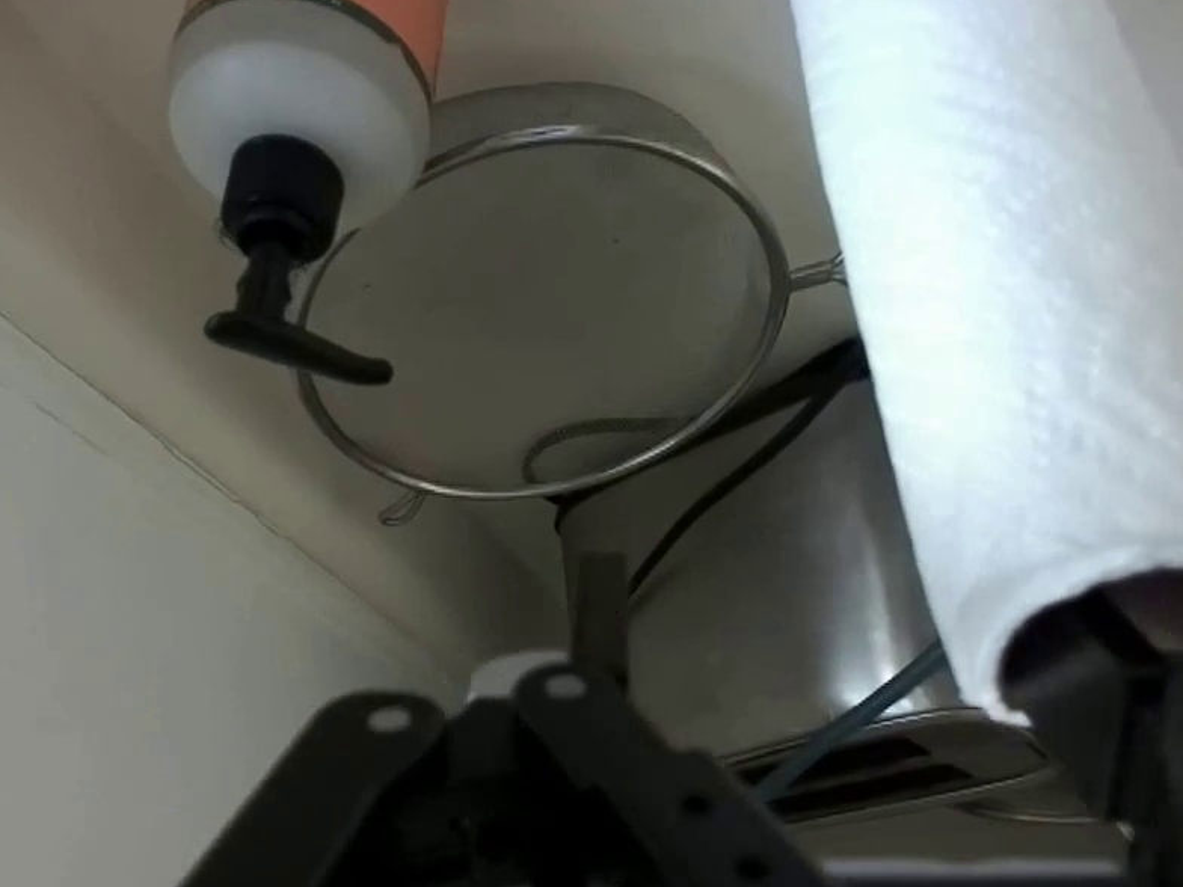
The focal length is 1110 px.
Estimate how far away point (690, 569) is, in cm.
51.6
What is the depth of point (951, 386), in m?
0.15
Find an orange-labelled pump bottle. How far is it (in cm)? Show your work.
Pixel: (299, 101)
Opposite edges: (170, 125), (424, 162)
Span in pixels = sqrt((424 - 170)**2 + (162 - 125)**2) = 257 px
Actual span ~ 6.0 cm
Depth = focal length * actual span / span in pixels = 1110 * 6.0 / 257 = 25.9 cm
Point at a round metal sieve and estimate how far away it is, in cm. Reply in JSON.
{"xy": [539, 311], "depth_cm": 47.6}
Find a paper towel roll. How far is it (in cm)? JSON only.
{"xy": [1040, 299], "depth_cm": 14.9}
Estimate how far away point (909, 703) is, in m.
0.44
